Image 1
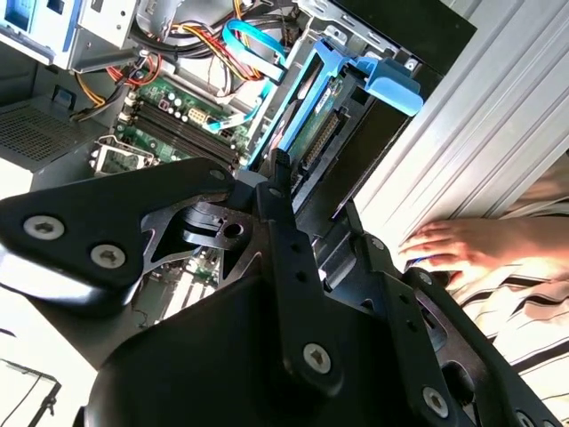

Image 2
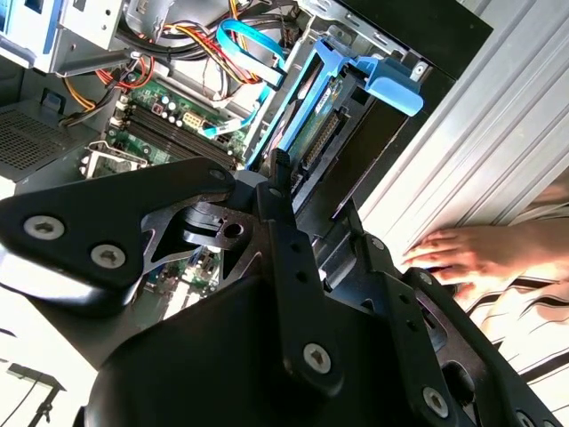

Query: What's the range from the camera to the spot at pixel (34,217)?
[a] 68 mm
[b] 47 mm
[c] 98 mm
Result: a
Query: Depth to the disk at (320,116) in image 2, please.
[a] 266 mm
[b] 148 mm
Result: b
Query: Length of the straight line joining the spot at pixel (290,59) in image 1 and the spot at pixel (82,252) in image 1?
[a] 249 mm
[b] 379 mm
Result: a
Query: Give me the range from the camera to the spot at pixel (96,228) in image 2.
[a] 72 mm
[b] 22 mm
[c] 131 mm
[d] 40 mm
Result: a
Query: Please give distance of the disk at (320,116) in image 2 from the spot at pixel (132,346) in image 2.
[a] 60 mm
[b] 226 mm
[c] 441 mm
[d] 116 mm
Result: d
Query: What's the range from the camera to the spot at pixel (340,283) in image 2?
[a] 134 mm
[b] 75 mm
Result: a
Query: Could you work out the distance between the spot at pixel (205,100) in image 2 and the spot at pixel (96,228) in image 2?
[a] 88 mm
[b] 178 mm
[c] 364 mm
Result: c
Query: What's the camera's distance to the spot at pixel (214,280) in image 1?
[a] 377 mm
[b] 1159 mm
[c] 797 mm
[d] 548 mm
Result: d
